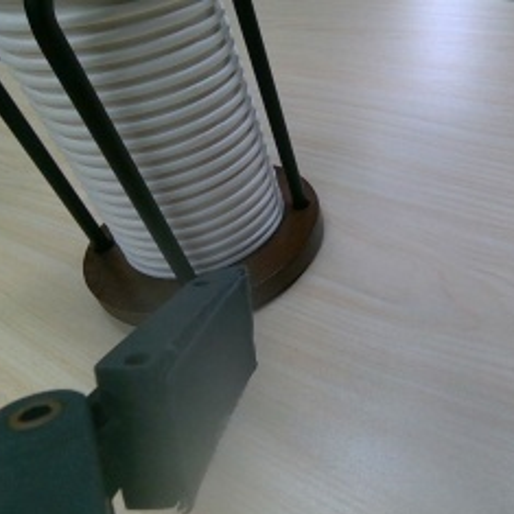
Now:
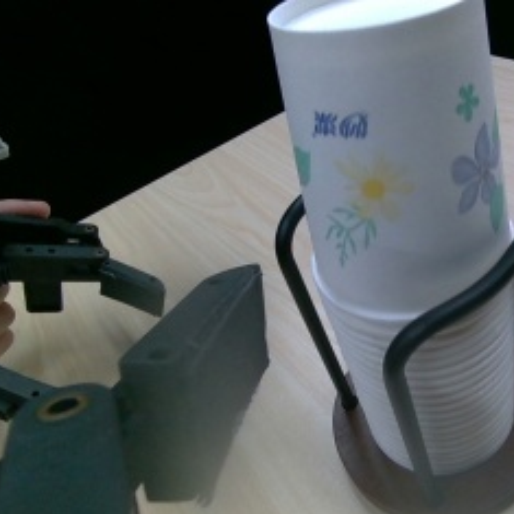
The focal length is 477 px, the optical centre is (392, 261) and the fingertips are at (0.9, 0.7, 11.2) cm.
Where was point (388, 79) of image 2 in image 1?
out of view
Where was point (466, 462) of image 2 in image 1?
[229, 258]
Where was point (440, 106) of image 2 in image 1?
out of view
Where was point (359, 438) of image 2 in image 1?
[114, 269]
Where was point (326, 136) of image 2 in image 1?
out of view
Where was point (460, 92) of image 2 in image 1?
out of view
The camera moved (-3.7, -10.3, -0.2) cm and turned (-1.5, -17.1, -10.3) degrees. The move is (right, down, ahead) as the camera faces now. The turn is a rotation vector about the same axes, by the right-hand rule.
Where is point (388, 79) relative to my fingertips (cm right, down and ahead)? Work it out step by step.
Same point in image 1: out of view, so can't triangulate
Depth by eye ≈ 10.4 cm
Right of the camera = (x - centre x) · depth / focal length = (388 - 392) · 10.4 / 477 = -0.1 cm
Down from the camera = (y - centre y) · depth / focal length = (79 - 261) · 10.4 / 477 = -4.0 cm
From the fingertips = (right, down, depth) - fingertips = (-0.1, -4.0, 10.4) - (0.9, 0.7, 11.2) = (-1.0, -4.7, -0.8) cm
Between the fingers? no
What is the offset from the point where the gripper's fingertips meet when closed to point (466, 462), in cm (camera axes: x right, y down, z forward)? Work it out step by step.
Same point in image 1: (229, 258)
Lens distortion: small
With the camera's turn undone = (229, 258) rotated by (1.5, 17.1, 10.3) degrees = (381, 231)
Parallax in y = 231 - 462 = -231 px
Pixels from centre = 231 - 261 = -30 px
Depth = (focal length · move down - pixels from centre · move ahead) / parallax = (477 · (-10.3) - (-30) · (-0.2)) / (-231) = (-4913.1 - 6) / (-231) = -4919.1 / (-231) = 21.3 cm
Right of the camera = (x - centre x) · depth / focal length = (466 - 392) · 21.3 / 477 = 3.3 cm
Down from the camera = (y - centre y) · depth / focal length = (462 - 261) · 21.3 / 477 = 9.0 cm
From the fingertips = (right, down, depth) - fingertips = (3.3, 9.0, 21.3) - (0.9, 0.7, 11.2) = (2.4, 8.3, 10.1) cm
Between the fingers? no
